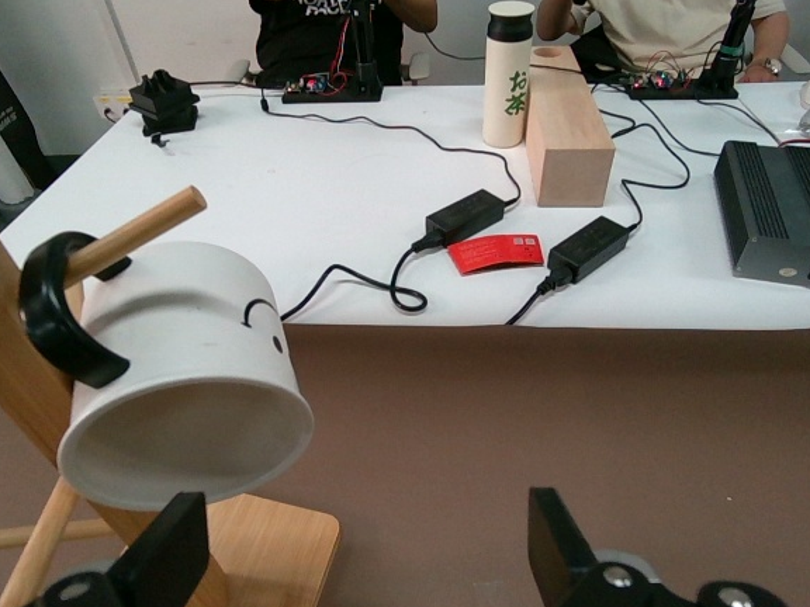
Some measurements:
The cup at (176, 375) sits three inches from the gripper's fingertips.
